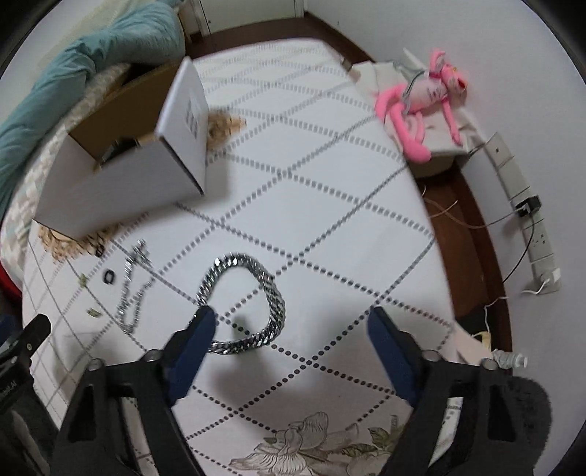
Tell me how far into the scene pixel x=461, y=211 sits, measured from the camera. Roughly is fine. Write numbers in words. sixty centimetres
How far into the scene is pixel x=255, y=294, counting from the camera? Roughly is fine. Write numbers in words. fourteen centimetres
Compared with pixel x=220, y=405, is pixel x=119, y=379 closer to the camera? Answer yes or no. yes
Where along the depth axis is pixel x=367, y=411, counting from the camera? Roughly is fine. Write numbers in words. eleven centimetres
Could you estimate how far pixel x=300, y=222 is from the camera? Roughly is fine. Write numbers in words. fifteen centimetres
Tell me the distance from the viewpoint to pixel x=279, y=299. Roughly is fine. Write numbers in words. fourteen centimetres
